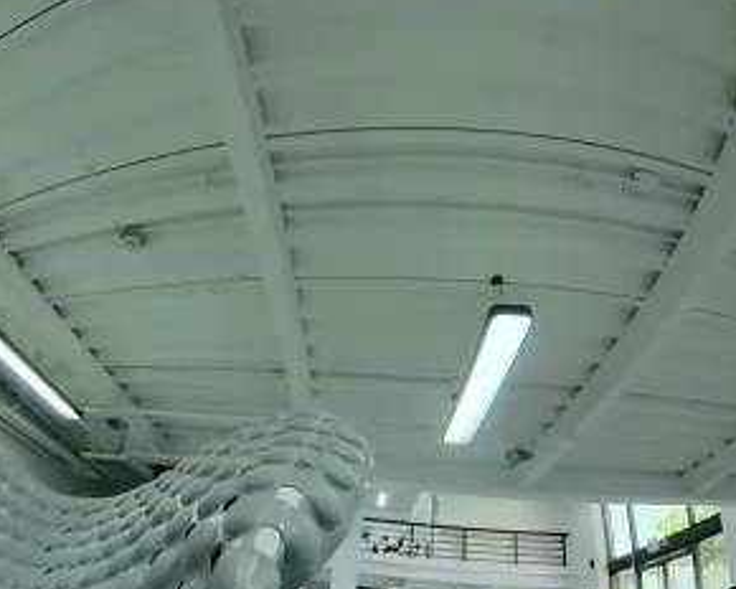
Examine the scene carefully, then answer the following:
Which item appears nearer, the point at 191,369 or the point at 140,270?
the point at 140,270

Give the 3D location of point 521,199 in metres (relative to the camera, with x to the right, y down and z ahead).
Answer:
(0.606, -0.386, 1.603)

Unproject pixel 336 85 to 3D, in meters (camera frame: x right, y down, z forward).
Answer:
(-0.074, -0.717, 1.326)

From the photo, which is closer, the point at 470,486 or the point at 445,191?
the point at 445,191

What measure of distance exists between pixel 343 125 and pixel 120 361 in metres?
2.20

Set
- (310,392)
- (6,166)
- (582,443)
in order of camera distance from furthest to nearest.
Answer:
(582,443) > (310,392) > (6,166)

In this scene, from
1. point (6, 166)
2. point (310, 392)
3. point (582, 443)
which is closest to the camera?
point (6, 166)

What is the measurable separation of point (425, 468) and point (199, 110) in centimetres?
299.4

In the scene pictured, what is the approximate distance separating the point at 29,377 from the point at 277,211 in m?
2.05

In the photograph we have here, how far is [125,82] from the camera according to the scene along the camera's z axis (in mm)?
1223

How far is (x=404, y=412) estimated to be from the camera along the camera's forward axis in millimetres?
2651

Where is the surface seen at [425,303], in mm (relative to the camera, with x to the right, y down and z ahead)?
(282, 40, 1987)

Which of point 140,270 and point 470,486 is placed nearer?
point 140,270

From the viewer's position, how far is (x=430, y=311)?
2.02 m

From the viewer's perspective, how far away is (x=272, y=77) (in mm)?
1291

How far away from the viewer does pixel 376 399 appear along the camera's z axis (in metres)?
2.56

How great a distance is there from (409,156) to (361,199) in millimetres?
253

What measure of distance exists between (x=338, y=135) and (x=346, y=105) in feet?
0.38

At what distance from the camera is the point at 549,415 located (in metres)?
2.59

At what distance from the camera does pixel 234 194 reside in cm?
157.8

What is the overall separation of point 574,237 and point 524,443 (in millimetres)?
1808

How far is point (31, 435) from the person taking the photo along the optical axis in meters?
2.45

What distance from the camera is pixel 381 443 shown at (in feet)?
9.79
